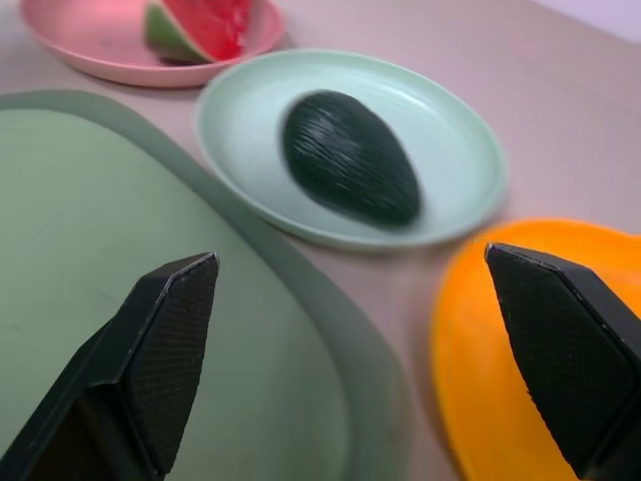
depth separation the surface at <188, 317> to the surface at <123, 101>: 7.0 in.
closer one (the surface at <576, 247>, the surface at <204, 272>): The surface at <204, 272>.
the surface at <493, 461> camera depth: 5.7 in.
the surface at <185, 269> observed depth: 3.3 in.
camera depth of the surface at <139, 57>: 11.5 in.
